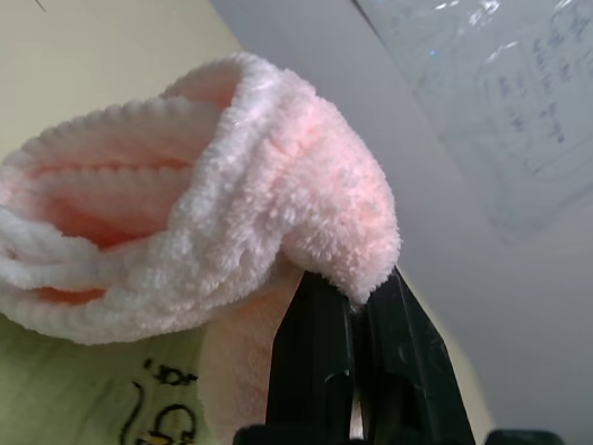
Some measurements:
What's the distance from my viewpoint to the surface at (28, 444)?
14.3 centimetres
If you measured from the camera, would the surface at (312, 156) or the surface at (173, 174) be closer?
the surface at (312, 156)
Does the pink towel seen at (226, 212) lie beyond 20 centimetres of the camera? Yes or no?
no
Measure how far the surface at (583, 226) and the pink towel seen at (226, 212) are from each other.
152.9 centimetres
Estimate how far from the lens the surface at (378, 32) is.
110.0 centimetres
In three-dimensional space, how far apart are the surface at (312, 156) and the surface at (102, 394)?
13.7 centimetres
